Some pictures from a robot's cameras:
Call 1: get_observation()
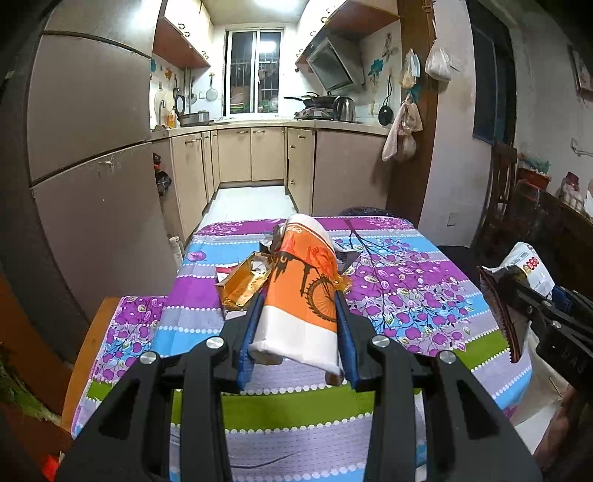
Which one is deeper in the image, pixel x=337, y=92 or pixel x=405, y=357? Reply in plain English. Pixel x=337, y=92 is the more distant one.
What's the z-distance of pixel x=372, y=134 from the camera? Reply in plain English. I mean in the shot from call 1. Roughly 1.17 m.
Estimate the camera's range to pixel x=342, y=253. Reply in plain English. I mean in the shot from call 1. 0.34 m, roughly.
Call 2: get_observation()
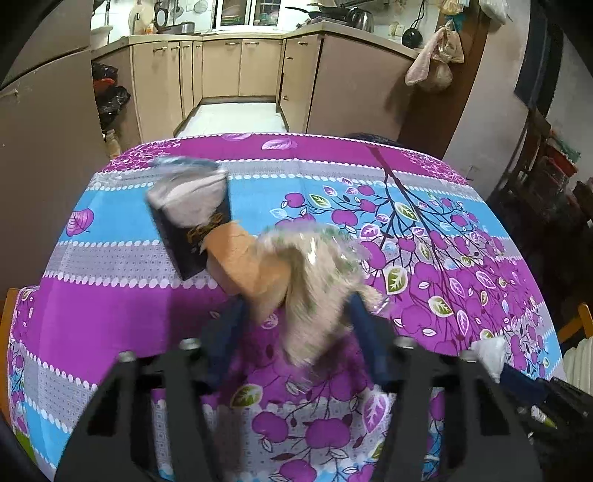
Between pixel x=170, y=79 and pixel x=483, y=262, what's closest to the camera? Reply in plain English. Pixel x=483, y=262 is in front.
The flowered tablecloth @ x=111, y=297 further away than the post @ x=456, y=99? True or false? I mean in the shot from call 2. False.
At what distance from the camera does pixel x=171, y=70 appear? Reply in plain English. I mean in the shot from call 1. 1.71 m, roughly.
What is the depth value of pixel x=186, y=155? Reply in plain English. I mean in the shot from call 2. The depth is 0.23 m.
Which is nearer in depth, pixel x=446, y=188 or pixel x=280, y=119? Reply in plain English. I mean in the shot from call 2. Pixel x=446, y=188 is closer.
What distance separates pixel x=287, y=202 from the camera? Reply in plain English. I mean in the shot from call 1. It's about 2.25 m away.
